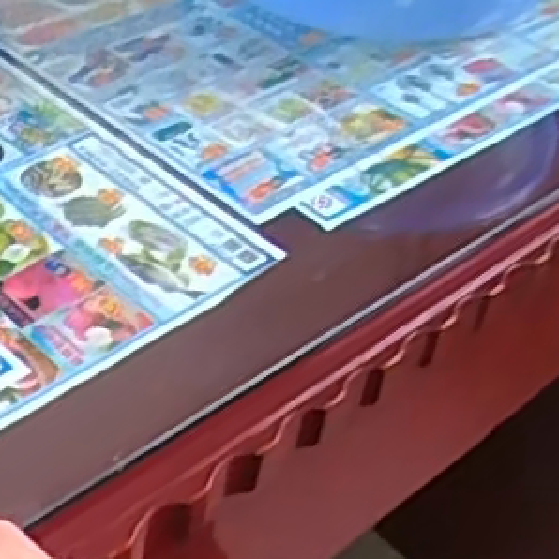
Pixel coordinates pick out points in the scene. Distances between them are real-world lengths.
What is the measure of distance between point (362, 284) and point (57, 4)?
1.030 ft

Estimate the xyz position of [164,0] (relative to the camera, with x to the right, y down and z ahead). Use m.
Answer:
(-0.077, -0.187, 0.725)

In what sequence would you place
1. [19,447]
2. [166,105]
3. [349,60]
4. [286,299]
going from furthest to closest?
[349,60]
[166,105]
[286,299]
[19,447]

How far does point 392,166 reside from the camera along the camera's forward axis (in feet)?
2.01

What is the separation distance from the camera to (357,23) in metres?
0.72

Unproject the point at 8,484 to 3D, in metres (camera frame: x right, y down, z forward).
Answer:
(-0.104, 0.079, 0.420)

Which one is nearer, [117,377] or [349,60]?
[117,377]

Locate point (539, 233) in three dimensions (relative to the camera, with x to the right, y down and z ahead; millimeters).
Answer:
(141, -26, 614)

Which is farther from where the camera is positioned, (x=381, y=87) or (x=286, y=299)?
(x=381, y=87)

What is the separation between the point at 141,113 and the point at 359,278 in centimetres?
17.1

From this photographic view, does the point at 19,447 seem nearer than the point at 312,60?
Yes

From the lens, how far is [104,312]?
1.630ft

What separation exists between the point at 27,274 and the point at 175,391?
0.10 meters

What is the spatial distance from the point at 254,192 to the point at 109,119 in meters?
0.10

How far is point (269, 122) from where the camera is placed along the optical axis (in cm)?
63.2

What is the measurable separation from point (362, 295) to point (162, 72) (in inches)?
8.55

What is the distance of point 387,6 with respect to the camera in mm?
718

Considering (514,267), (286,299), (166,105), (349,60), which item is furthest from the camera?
(349,60)

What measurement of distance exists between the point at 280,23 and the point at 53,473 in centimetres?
38.7

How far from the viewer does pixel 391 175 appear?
1.996 ft

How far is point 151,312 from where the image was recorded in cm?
50.3

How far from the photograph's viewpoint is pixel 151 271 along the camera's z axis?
0.52 meters

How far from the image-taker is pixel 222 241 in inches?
21.49
